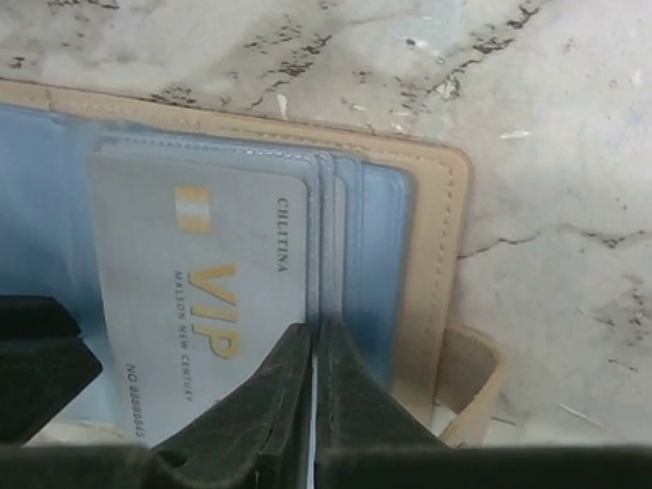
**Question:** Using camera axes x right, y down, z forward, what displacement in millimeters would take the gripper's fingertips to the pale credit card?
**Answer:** (-28, -23, 4)

